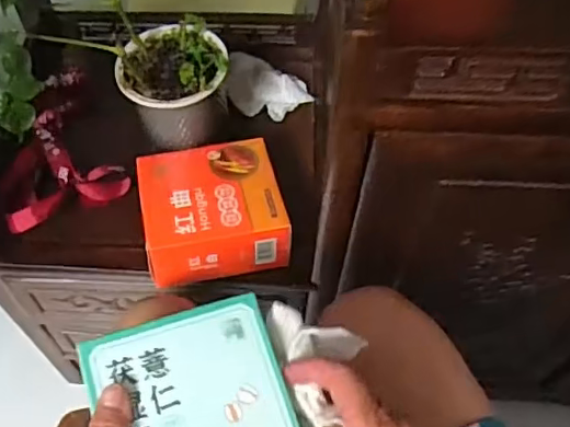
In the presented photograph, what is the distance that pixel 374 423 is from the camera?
335 mm

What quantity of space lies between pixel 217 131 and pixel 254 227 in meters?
0.141

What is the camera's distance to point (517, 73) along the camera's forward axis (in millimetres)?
379

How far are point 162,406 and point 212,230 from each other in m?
0.212

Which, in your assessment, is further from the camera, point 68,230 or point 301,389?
point 68,230

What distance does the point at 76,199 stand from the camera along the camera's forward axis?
2.064 ft

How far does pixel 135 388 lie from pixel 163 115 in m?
0.295

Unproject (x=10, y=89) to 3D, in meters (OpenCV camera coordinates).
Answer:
(-0.214, -0.097, 0.459)

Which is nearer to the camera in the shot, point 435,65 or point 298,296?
point 435,65

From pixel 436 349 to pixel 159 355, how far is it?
22.7 cm

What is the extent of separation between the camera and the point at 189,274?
56.4 centimetres

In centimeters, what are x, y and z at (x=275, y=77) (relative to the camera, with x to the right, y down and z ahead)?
(-1.1, -15.5, 70.5)

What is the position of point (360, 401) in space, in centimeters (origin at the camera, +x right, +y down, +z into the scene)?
(4.0, 10.3, 34.4)

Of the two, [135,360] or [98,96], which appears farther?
[98,96]

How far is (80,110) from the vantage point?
0.737m

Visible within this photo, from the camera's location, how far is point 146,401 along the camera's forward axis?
0.360 m

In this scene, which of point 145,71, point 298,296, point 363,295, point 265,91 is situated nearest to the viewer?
point 363,295

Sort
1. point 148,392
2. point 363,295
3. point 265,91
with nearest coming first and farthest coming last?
point 148,392 → point 363,295 → point 265,91

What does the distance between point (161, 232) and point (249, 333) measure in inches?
7.47

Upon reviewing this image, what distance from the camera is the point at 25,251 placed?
601mm

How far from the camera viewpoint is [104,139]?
0.758 meters

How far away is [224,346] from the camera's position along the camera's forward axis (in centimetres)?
37.9

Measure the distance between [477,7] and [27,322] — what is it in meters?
0.582
